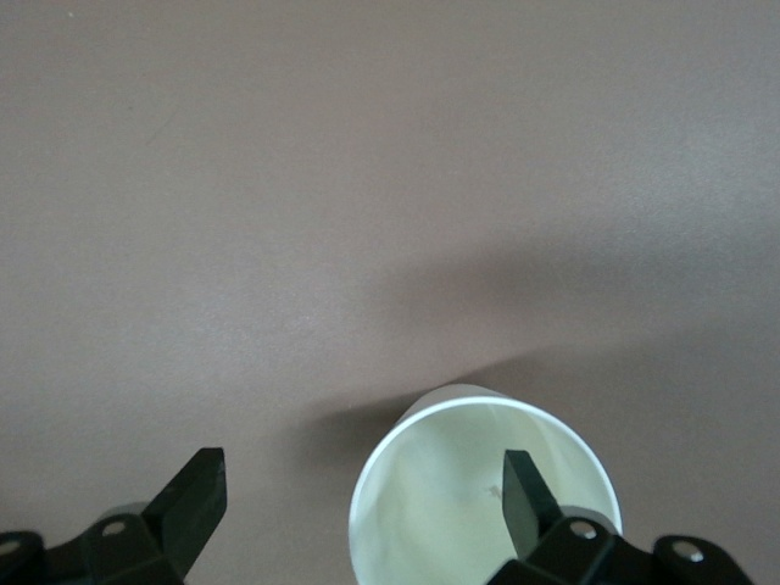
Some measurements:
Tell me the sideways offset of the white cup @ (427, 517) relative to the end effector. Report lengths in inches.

It comes to 1.0 inches to the right.

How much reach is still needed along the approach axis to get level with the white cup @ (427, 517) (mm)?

Roughly 32 millimeters ahead of the tips.

